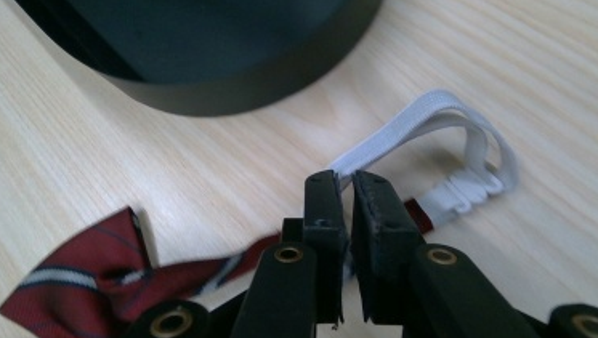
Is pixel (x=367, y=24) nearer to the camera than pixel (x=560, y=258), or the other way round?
pixel (x=560, y=258)

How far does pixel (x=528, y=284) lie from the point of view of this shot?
11.3 centimetres

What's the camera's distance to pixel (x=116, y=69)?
16.2 centimetres

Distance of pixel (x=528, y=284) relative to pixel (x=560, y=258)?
1.4 centimetres

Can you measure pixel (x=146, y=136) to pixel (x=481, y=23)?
14.8 centimetres

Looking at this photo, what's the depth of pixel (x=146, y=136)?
15.2 centimetres

